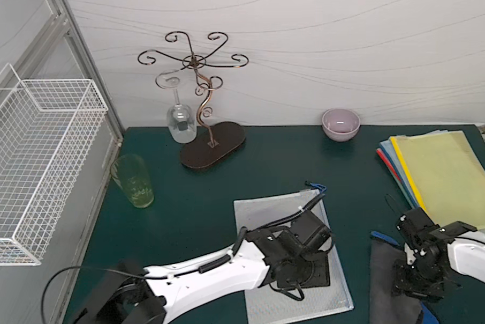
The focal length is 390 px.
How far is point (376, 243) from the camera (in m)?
0.939
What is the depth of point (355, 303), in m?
0.882
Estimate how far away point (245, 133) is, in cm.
120.7
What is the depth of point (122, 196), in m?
1.020
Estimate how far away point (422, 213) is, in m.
0.757
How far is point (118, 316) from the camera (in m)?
0.480
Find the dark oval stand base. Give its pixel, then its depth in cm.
(214, 145), 118.5 cm
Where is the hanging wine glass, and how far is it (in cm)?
(180, 127), 99.5 cm
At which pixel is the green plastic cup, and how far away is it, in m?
(130, 174), 1.009 m
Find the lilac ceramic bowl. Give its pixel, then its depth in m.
(339, 125), 1.214 m
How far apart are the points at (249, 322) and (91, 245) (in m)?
0.455
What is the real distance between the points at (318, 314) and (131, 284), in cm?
49.7
